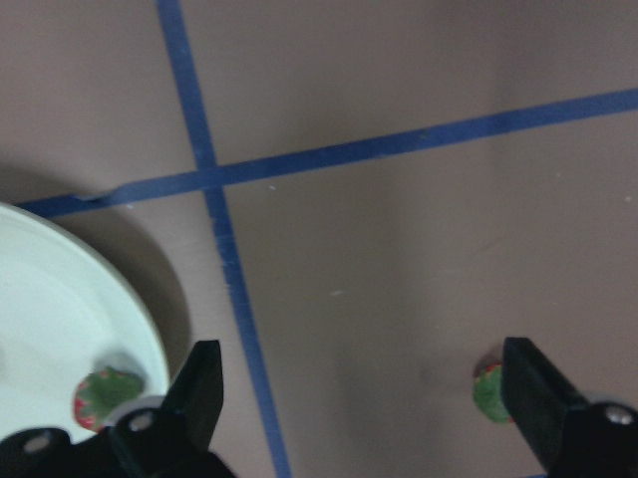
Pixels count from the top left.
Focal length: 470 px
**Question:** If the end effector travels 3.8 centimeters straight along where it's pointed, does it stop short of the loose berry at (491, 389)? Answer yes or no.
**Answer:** yes

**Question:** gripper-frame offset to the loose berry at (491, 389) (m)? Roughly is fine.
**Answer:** right 0.08 meters, down 0.06 meters, forward 0.08 meters

